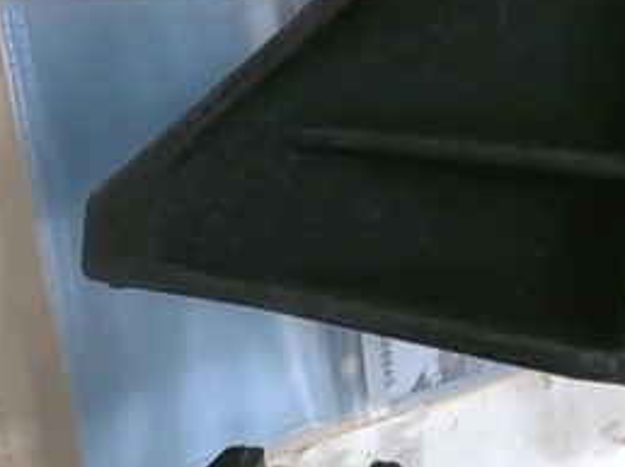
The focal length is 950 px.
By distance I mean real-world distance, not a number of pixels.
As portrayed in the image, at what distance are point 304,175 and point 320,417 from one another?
0.100 metres

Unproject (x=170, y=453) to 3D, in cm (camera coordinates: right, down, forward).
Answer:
(-2.9, 4.6, 19.4)

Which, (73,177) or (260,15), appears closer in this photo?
(73,177)

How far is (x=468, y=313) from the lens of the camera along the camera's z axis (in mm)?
120

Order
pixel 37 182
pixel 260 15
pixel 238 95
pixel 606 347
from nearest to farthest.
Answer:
pixel 606 347 → pixel 238 95 → pixel 37 182 → pixel 260 15

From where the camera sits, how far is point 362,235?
0.419 feet

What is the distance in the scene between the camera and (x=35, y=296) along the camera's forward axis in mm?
184

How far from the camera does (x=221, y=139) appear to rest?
0.434 feet

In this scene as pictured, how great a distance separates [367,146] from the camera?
124 mm

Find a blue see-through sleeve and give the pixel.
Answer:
(182,371)

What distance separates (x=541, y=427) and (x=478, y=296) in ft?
0.463

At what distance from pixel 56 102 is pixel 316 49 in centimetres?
6.5

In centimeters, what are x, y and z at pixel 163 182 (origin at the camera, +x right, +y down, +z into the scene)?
(-2.1, -0.7, 13.5)

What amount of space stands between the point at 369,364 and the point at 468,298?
0.099 meters

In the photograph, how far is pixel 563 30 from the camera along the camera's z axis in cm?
11.7

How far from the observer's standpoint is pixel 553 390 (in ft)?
0.825

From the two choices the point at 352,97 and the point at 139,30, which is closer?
the point at 352,97

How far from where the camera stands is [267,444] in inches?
8.17
